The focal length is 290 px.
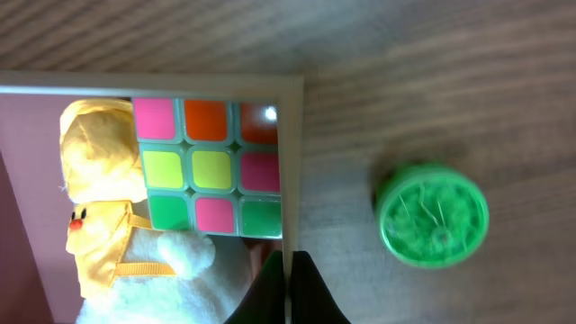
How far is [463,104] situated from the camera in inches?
5.66

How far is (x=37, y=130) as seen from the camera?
17.4 cm

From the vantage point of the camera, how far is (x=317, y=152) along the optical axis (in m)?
0.16

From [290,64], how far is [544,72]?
12.0cm

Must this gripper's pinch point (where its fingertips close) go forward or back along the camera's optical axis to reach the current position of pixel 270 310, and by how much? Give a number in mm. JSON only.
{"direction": "back", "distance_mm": 36}

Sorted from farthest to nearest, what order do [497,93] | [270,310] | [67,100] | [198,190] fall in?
1. [67,100]
2. [497,93]
3. [198,190]
4. [270,310]

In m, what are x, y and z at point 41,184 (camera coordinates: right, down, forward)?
(-0.156, 0.015, 0.185)

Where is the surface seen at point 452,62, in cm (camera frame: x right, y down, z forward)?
(8.0, -4.7, 13.9)

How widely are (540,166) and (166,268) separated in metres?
0.19

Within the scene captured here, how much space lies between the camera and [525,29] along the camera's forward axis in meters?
0.13

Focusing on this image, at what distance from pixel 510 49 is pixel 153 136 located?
0.533 ft

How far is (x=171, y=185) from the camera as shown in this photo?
0.12m

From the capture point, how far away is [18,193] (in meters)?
0.19

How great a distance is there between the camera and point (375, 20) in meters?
0.14

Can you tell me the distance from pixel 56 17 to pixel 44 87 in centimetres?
3.9

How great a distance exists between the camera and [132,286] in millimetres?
127

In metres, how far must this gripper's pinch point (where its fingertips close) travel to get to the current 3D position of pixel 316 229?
0.08

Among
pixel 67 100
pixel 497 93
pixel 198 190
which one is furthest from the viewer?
pixel 67 100

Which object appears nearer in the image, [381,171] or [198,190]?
[198,190]

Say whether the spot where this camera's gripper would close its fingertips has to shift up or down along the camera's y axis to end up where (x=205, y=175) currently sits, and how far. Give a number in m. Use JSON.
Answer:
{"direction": "up", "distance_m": 0.029}

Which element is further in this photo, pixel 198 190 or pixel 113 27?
pixel 113 27

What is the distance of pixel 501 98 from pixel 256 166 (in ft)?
0.41

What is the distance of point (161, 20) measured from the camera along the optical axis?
0.484 ft

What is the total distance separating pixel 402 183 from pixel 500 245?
0.08 metres

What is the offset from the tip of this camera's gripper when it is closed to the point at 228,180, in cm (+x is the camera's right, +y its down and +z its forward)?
(-2.2, -2.7, 1.9)

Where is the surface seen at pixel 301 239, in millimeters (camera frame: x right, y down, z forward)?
(10, 48, 178)

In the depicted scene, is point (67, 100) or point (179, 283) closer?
point (179, 283)
